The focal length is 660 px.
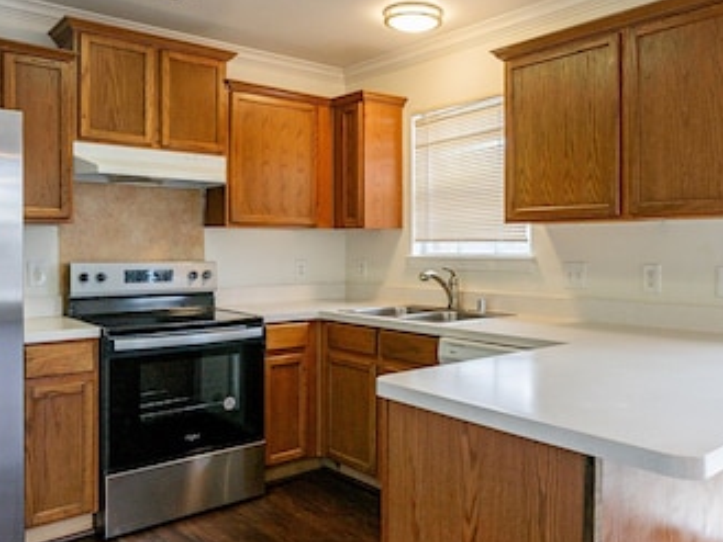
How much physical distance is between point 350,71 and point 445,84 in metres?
0.94

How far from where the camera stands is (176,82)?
3.51 metres

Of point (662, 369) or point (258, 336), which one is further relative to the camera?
point (258, 336)

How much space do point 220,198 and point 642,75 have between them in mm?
2379

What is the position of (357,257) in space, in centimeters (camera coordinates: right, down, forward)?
(-2, -10, 458)

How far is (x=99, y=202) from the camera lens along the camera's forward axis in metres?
3.65

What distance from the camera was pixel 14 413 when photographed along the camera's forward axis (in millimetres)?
2718

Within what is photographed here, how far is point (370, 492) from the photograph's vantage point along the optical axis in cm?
351

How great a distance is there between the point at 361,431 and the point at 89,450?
127 cm

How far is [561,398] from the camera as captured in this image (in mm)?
1462

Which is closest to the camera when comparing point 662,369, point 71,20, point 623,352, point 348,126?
point 662,369

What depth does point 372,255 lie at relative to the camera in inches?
175

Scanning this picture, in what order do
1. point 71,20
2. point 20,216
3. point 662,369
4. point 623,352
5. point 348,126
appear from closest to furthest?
point 662,369, point 623,352, point 20,216, point 71,20, point 348,126

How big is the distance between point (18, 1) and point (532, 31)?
254 centimetres

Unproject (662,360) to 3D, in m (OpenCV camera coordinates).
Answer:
(0.92, 0.27, 1.95)

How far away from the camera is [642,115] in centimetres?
245

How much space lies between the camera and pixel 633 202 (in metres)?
2.51

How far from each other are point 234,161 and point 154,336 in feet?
3.85

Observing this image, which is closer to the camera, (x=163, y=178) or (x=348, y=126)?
(x=163, y=178)

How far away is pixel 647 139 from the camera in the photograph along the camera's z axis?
2.45m

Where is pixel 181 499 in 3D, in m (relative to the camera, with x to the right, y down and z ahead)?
(-0.83, 1.06, 3.22)

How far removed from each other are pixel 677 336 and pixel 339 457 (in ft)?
6.37

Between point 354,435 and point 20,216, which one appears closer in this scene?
point 20,216
